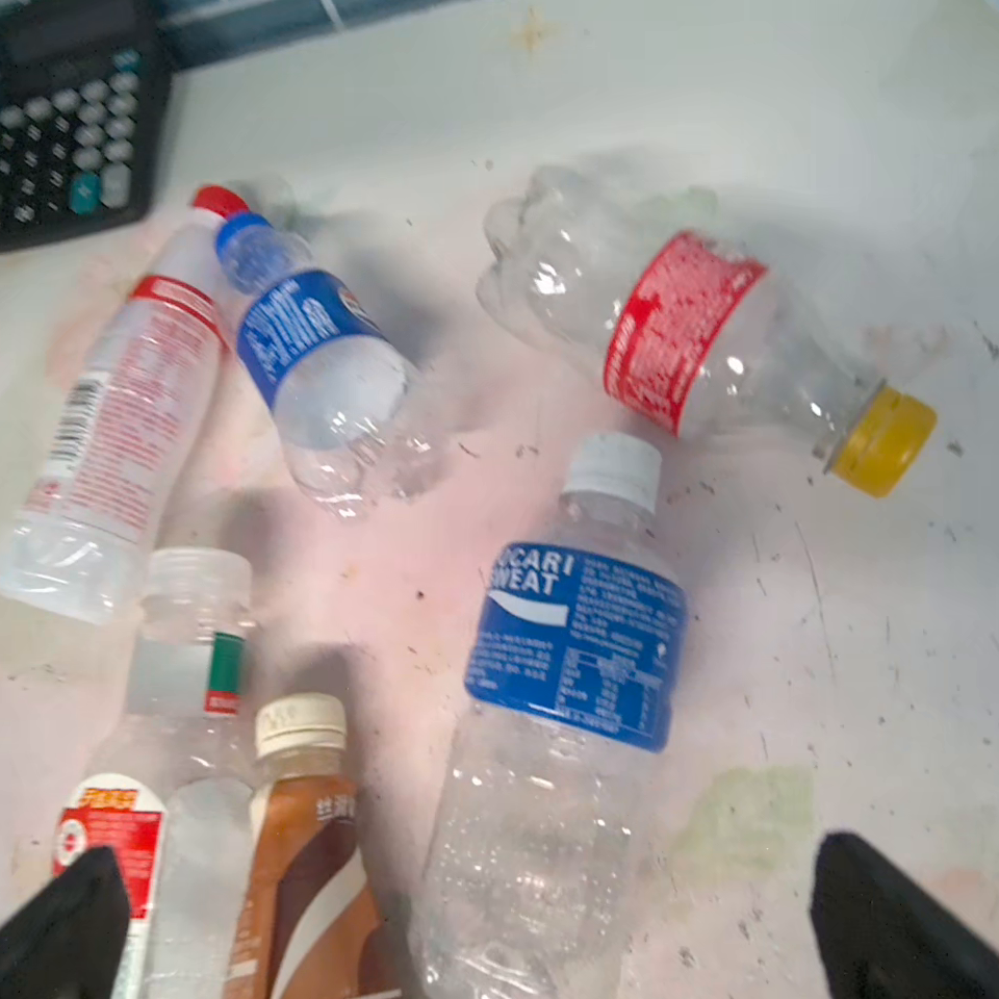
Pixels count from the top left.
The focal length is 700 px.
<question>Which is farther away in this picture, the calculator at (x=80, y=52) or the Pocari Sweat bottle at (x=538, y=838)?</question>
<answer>calculator</answer>
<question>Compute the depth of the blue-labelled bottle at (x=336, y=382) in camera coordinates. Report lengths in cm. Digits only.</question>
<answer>25.6</answer>
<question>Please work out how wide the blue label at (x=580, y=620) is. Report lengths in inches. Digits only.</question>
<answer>2.3</answer>
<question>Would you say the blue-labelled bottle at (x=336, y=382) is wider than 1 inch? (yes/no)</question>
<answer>Yes.</answer>
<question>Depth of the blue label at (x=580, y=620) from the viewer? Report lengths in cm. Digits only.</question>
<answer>19.8</answer>
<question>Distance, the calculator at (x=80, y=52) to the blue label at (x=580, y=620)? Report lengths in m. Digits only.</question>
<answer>0.450</answer>
